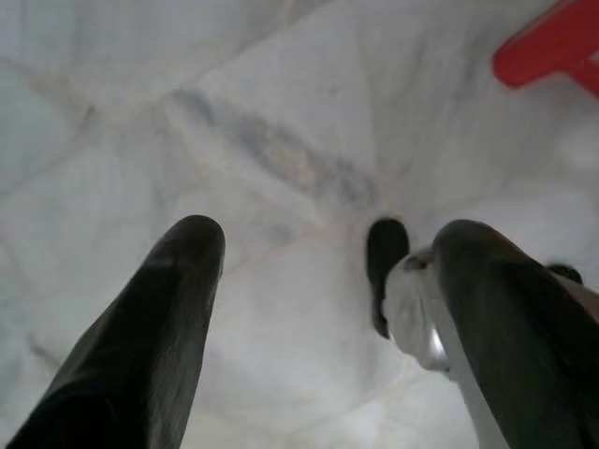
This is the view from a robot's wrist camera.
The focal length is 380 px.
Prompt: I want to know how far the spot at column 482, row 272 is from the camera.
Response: I'd say 7.7 cm.

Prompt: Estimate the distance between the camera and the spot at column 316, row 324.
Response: Estimated at 64.5 cm.

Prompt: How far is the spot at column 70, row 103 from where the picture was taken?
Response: Close to 67.6 cm.

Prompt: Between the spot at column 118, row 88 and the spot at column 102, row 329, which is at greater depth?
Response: The spot at column 118, row 88 is further away.

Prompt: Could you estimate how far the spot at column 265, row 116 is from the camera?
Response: 63.6 cm.

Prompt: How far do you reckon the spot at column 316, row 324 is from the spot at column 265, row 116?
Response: My estimate is 36.2 cm.

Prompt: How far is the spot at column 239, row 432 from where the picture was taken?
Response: Its depth is about 67.0 cm.

